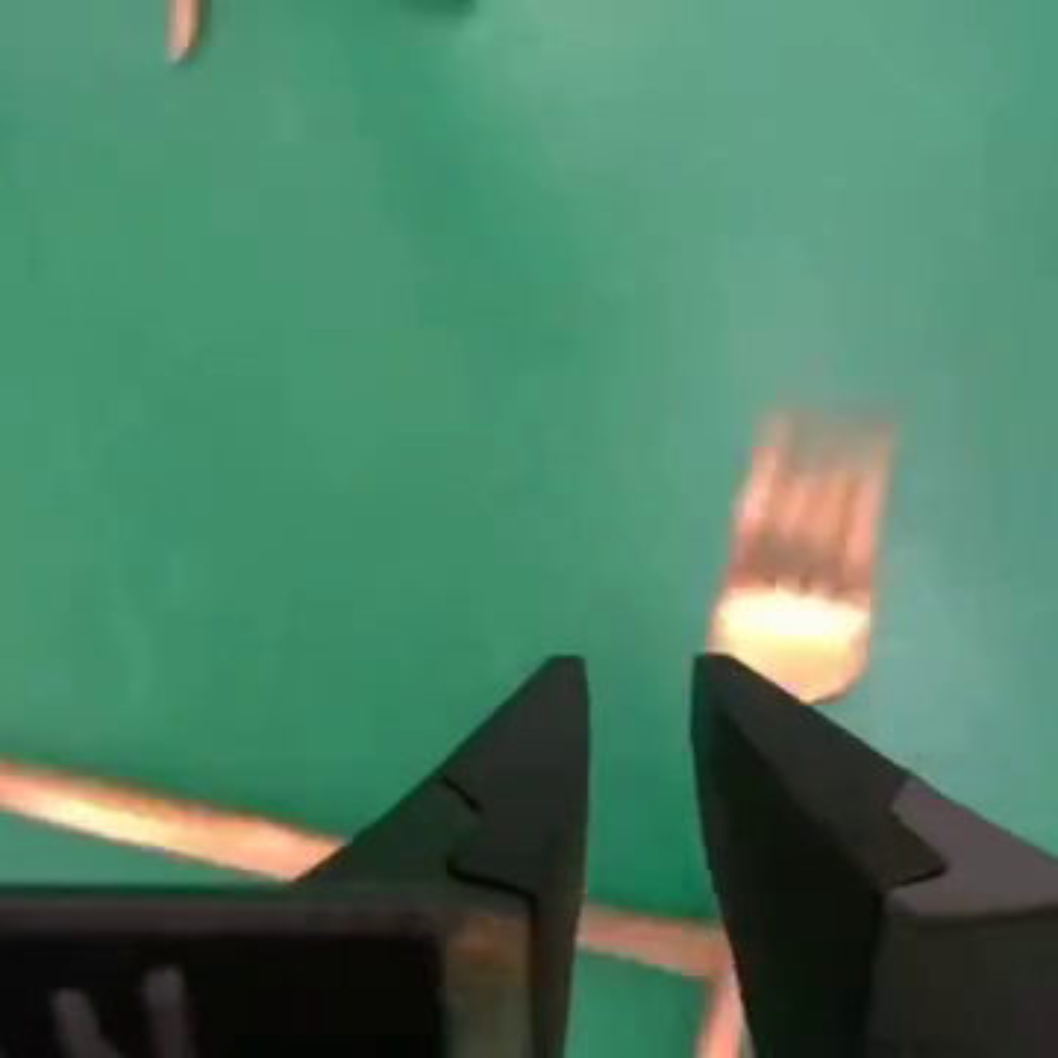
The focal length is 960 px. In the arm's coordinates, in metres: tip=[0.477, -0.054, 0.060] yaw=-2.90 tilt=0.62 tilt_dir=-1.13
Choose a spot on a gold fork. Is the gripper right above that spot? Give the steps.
Gold fork: at (797, 562)
Where the gripper would land: (663, 720)
Error right in the image ≈ 0.023 m
Error up in the image ≈ 0.026 m
Image right, in the arm's axes = (cos(yaw), sin(yaw)) = (cos(-2.90), sin(-2.90)) = (-0.971, -0.239)
Image up, in the arm's axes = (-sin(yaw), cos(yaw)) = (0.239, -0.971)
Move = error right × image right + error up × image up = 0.023 × (-0.971, -0.239) + 0.026 × (0.239, -0.971) = (-0.016, -0.031) m
Target = tip + move = (0.477, -0.054) + (-0.016, -0.031) = (0.461, -0.085) m
Length of the move = √((-0.016)² + (-0.031)²) = 0.035 m
Lined up (within 0.02 m)? 0.035 ≥ 0.02, so no
